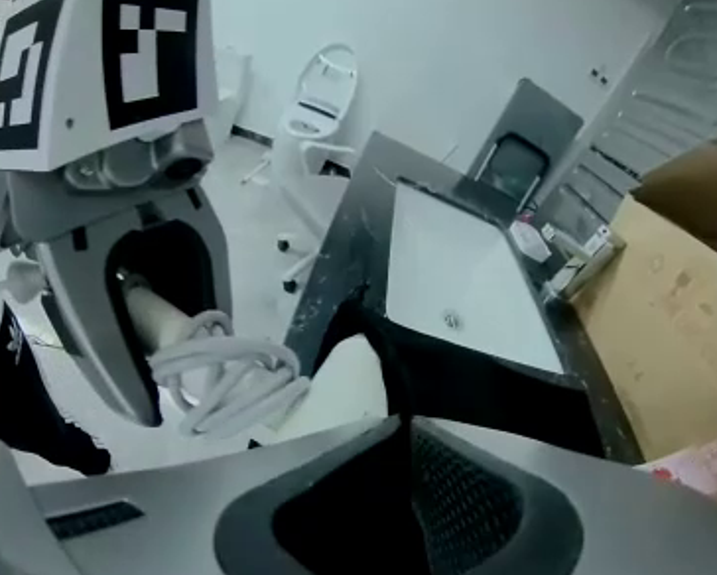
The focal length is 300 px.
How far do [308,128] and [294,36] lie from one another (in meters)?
0.708

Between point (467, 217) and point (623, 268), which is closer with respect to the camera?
point (623, 268)

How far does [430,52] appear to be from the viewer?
167.6 centimetres

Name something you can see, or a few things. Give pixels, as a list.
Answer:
- cord coil (225,369)

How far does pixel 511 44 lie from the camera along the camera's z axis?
152.3 cm

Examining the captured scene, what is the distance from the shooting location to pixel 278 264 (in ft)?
5.084

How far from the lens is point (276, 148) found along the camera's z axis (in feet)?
6.222

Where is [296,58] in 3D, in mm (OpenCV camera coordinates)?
(-503, -1634, 1835)

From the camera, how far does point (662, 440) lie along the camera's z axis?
0.250 metres

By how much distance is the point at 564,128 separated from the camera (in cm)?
173.1

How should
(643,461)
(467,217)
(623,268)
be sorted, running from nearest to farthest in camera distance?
(643,461), (623,268), (467,217)

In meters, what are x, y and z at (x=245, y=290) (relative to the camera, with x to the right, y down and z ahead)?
(-0.525, 0.015, 1.374)

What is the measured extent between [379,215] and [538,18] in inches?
89.88

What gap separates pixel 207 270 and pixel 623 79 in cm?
290.9

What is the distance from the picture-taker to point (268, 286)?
1.437 meters

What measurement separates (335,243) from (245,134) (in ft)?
7.968

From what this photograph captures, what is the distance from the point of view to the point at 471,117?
1904mm

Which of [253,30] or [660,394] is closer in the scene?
[660,394]
